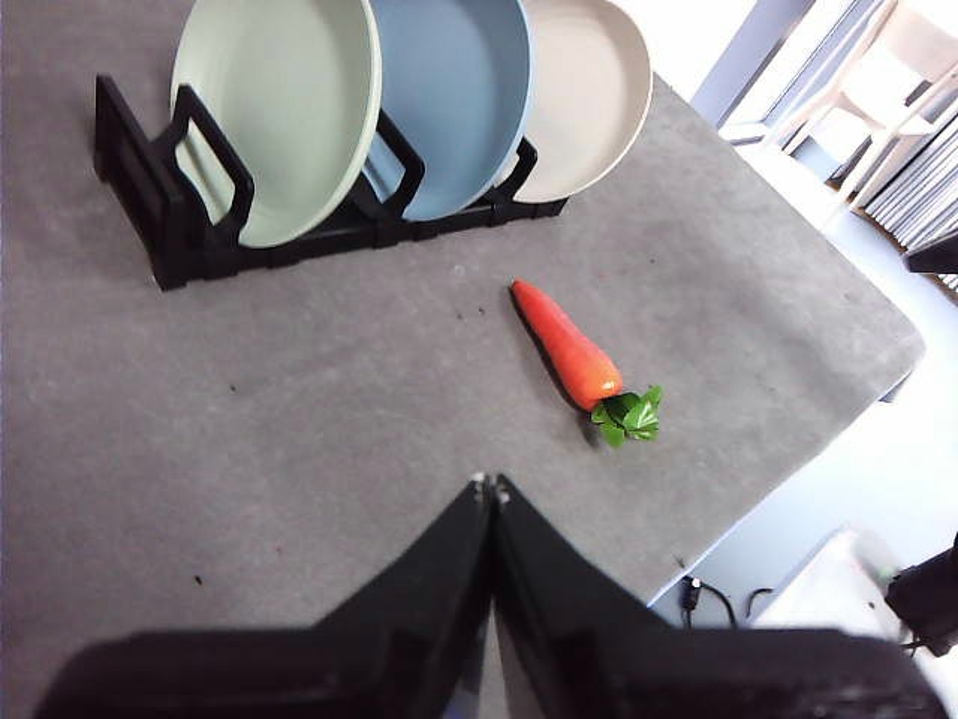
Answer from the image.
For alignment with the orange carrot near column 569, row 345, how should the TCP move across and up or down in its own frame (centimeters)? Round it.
6 right / 11 down
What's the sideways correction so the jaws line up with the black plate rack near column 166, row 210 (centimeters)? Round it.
19 left
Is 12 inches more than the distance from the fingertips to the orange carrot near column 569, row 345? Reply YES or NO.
NO
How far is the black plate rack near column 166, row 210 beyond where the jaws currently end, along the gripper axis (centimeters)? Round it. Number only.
30
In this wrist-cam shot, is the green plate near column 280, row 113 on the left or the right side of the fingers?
left
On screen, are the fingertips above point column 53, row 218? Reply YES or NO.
NO
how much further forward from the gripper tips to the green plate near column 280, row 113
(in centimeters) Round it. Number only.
39
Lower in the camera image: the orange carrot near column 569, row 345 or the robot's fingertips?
the robot's fingertips
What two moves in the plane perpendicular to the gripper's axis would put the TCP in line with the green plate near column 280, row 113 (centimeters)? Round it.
15 left / 7 up
